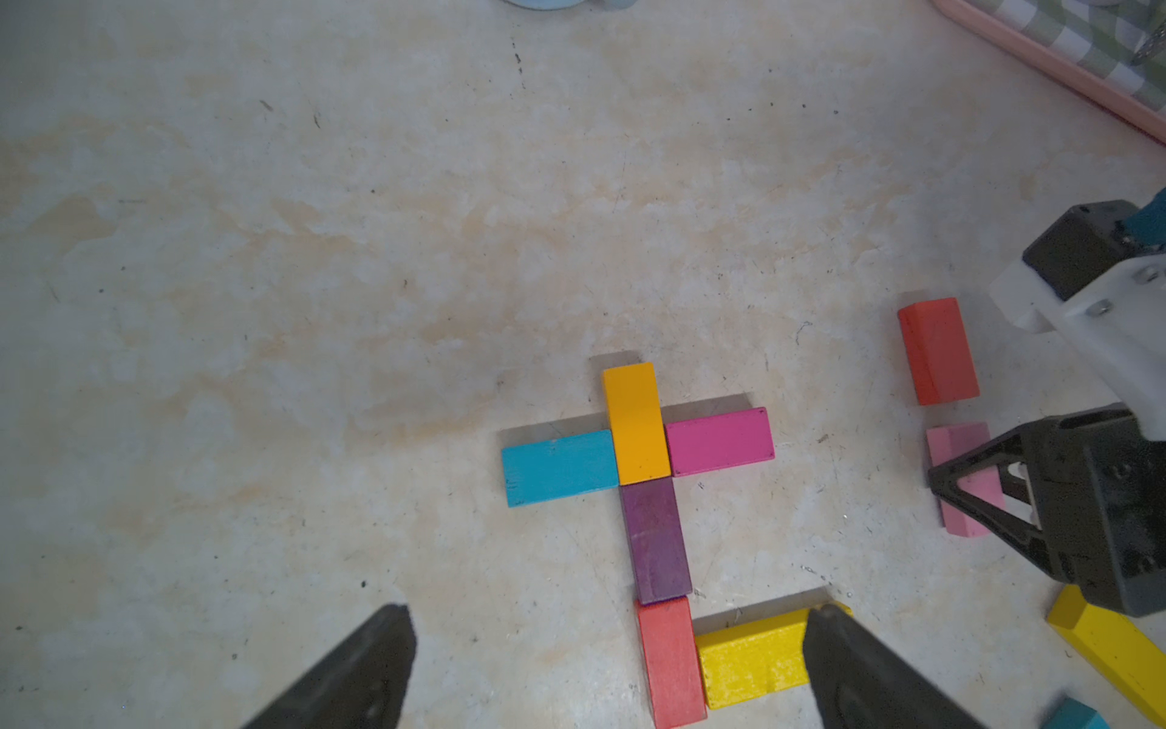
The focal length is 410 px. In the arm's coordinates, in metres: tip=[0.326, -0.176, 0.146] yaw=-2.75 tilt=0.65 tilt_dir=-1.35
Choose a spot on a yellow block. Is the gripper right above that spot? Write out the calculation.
Yellow block: pixel (747, 660)
Going straight down, the gripper lands at: (563, 521)
Offset right in the image ≈ 0.095 m
Offset up in the image ≈ -0.065 m
Image right, in the arm's axes = (cos(yaw), sin(yaw)) = (cos(-2.75), sin(-2.75)) = (-0.924, -0.382)
Image up, in the arm's axes = (-sin(yaw), cos(yaw)) = (0.382, -0.924)
Move = offset right · image right + offset up · image up = 0.095 · (-0.924, -0.382) + (-0.065) · (0.382, -0.924) = (-0.113, 0.024) m
New position = tip + move = (0.326, -0.176) + (-0.113, 0.024) = (0.213, -0.152) m
Length of the move = √((-0.113)² + 0.024²) = 0.116 m
Lined up (within 0.02 m)? 0.116 ≥ 0.02, so no
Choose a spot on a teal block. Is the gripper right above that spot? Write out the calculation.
Teal block: pixel (558, 467)
Going straight down, the gripper lands at: (563, 521)
Offset right in the image ≈ -0.004 m
Offset up in the image ≈ 0.028 m
Image right, in the arm's axes = (cos(yaw), sin(yaw)) = (cos(-2.75), sin(-2.75)) = (-0.924, -0.382)
Image up, in the arm's axes = (-sin(yaw), cos(yaw)) = (0.382, -0.924)
Move = offset right · image right + offset up · image up = -0.004 · (-0.924, -0.382) + 0.028 · (0.382, -0.924) = (0.014, -0.024) m
New position = tip + move = (0.326, -0.176) + (0.014, -0.024) = (0.340, -0.200) m
Length of the move = √(0.014² + (-0.024)²) = 0.028 m
Lined up (within 0.02 m)? 0.028 ≥ 0.02, so no
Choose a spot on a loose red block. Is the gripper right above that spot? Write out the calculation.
Loose red block: pixel (939, 351)
Going straight down, the gripper lands at: (563, 521)
Offset right in the image ≈ 0.223 m
Offset up in the image ≈ 0.092 m
Image right, in the arm's axes = (cos(yaw), sin(yaw)) = (cos(-2.75), sin(-2.75)) = (-0.924, -0.382)
Image up, in the arm's axes = (-sin(yaw), cos(yaw)) = (0.382, -0.924)
Move = offset right · image right + offset up · image up = 0.223 · (-0.924, -0.382) + 0.092 · (0.382, -0.924) = (-0.171, -0.170) m
New position = tip + move = (0.326, -0.176) + (-0.171, -0.170) = (0.155, -0.346) m
Length of the move = √((-0.171)² + (-0.170)²) = 0.241 m
Lined up (within 0.02 m)? 0.241 ≥ 0.02, so no
